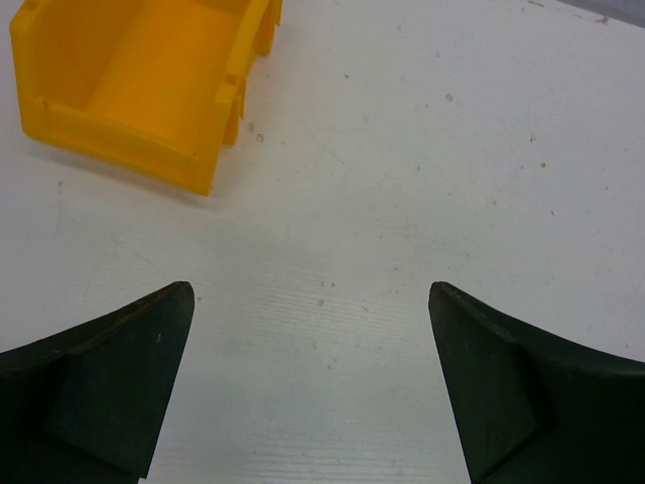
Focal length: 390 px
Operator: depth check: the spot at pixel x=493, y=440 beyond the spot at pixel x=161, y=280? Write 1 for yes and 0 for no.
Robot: 0
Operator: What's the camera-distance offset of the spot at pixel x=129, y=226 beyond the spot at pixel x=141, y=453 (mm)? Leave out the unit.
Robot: 159
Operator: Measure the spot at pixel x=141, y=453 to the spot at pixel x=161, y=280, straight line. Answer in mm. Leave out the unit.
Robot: 170
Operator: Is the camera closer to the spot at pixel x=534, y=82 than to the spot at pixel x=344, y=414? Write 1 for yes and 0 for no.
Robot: 0
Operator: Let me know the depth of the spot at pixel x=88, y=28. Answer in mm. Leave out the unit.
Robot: 257
